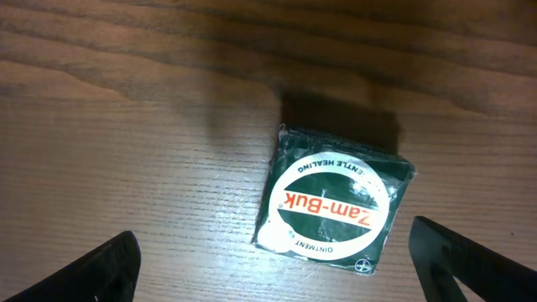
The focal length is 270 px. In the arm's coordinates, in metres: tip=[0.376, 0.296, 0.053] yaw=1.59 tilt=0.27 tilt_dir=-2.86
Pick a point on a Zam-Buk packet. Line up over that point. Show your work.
Zam-Buk packet: pixel (336, 205)
Spot straight below the gripper: (271, 212)
Gap right in the picture ≈ 0.031 m
Gap up in the picture ≈ 0.004 m
Picture right, in the arm's axes = (cos(yaw), sin(yaw)) = (cos(1.59), sin(1.59)) = (-0.019, 1.000)
Picture up, in the arm's axes = (-sin(yaw), cos(yaw)) = (-1.000, -0.019)
Move = gap right × picture right + gap up × picture up = 0.031 × (-0.019, 1.000) + 0.004 × (-1.000, -0.019) = (-0.005, 0.031) m
New position = tip + move = (0.376, 0.296) + (-0.005, 0.031) = (0.371, 0.327) m
Distance to move = √((-0.005)² + 0.031²) = 0.031 m
Lined up already (within 0.02 m)? 0.031 ≥ 0.02, so no
